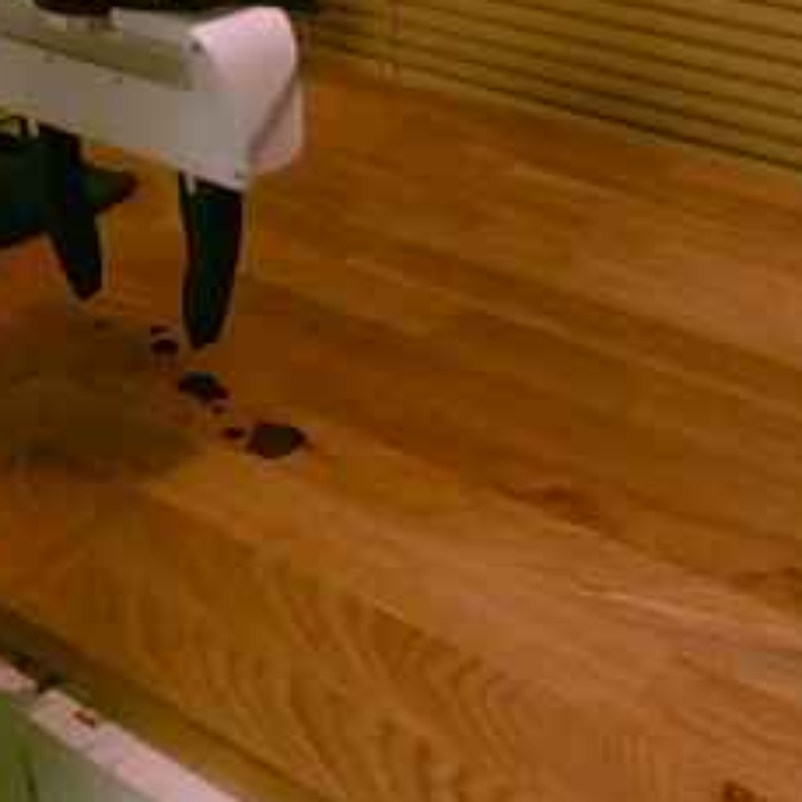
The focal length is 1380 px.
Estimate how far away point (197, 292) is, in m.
0.641
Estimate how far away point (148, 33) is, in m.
0.578
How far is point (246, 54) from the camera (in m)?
0.558
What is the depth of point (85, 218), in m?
0.692
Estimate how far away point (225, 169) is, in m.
0.584
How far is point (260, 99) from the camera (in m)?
0.568
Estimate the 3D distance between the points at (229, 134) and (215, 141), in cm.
1.3
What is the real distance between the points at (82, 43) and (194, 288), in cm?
11.9
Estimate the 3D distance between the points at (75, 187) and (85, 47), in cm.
9.0
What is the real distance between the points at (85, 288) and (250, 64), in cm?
19.7
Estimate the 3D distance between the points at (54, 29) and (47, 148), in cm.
6.8
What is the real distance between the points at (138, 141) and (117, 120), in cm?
1.4
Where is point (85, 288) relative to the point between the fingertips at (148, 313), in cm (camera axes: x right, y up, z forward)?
-3.5, 1.3, 1.5
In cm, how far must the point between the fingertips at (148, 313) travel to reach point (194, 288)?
6.0
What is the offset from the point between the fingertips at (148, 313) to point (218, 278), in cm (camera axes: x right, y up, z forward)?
4.3, 1.4, -4.5
